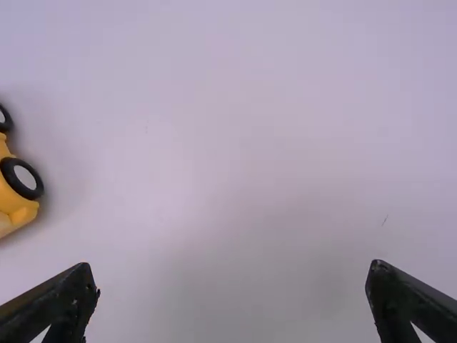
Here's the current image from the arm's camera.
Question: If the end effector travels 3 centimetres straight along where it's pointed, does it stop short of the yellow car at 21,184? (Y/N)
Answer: Y.

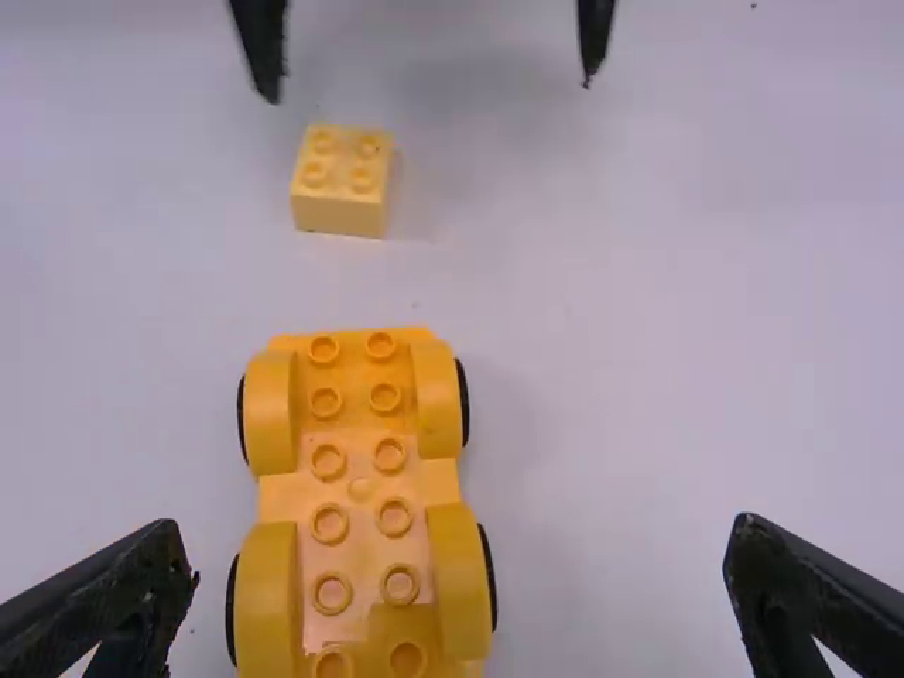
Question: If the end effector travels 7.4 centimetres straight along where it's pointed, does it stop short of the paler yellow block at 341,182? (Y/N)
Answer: Y.

